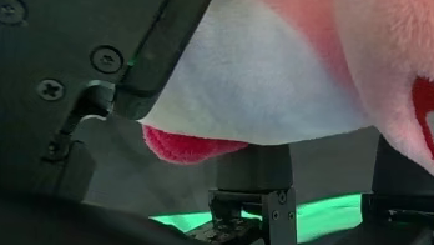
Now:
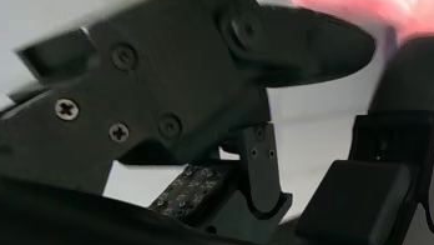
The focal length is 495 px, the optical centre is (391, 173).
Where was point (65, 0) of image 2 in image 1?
out of view
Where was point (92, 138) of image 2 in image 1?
on the gripper
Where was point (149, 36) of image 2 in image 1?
on the gripper
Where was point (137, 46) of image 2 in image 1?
on the gripper
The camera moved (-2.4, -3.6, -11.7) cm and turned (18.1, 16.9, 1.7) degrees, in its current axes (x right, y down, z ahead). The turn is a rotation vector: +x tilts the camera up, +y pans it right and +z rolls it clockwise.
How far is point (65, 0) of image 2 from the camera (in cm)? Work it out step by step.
In image 1: out of view, so can't triangulate
Depth by eye ≈ 25.9 cm
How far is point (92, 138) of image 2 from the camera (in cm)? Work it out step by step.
In image 1: it moves with the camera, so can't triangulate
Depth by eye ≈ 7.0 cm
